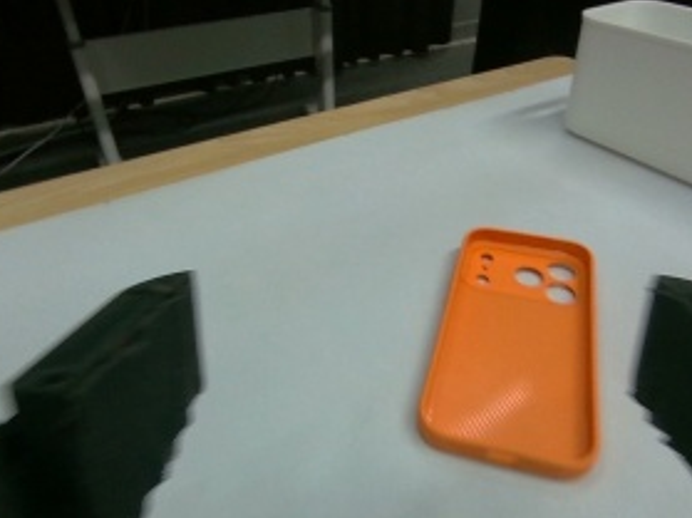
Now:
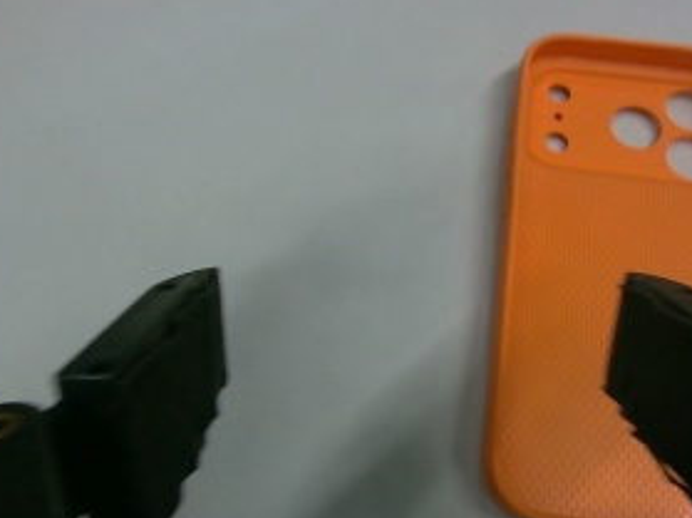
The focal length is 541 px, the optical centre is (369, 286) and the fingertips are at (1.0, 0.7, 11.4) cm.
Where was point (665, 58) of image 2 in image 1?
[548, 245]
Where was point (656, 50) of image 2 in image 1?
[540, 240]
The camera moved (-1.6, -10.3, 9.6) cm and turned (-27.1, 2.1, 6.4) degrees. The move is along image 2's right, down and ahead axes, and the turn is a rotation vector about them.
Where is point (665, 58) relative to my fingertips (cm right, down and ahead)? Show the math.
In image 1: (548, 245)
Lens distortion: small
With the camera's turn undone = (548, 245) rotated by (27.1, -2.1, -6.4) degrees = (533, -66)
Disparity in x = 533 - 665 = -132 px
Pixels from centre = 533 - 369 = 164 px
Depth = (focal length · move right - pixels from centre · move ahead) / disparity = (541 · (-1.6) - 164 · 9.6) / (-132) = (-865.6 - 1574.4) / (-132) = -2440 / (-132) = 18.5 cm
Right of the camera = (x - centre x) · depth / focal length = (665 - 369) · 18.5 / 541 = 10.1 cm
Down from the camera = (y - centre y) · depth / focal length = (58 - 286) · 18.5 / 541 = -7.8 cm
From the fingertips = (right, down, depth) - fingertips = (10.1, -7.8, 18.5) - (1.0, 0.7, 11.4) = (9.1, -8.5, 7.1) cm
Would closing now pinch that exact spot? no
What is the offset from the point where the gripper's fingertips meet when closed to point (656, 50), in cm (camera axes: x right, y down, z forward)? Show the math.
In image 1: (540, 240)
Lens distortion: small
With the camera's turn undone = (540, 240) rotated by (27.1, -2.1, -6.4) degrees = (524, -72)
Disparity in x = 524 - 656 = -132 px
Pixels from centre = 524 - 369 = 155 px
Depth = (focal length · move right - pixels from centre · move ahead) / disparity = (541 · (-1.6) - 155 · 9.6) / (-132) = (-865.6 - 1488) / (-132) = -2353.6 / (-132) = 17.8 cm
Right of the camera = (x - centre x) · depth / focal length = (656 - 369) · 17.8 / 541 = 9.4 cm
Down from the camera = (y - centre y) · depth / focal length = (50 - 286) · 17.8 / 541 = -7.8 cm
From the fingertips = (right, down, depth) - fingertips = (9.4, -7.8, 17.8) - (1.0, 0.7, 11.4) = (8.4, -8.5, 6.4) cm
Would closing now pinch that exact spot? no
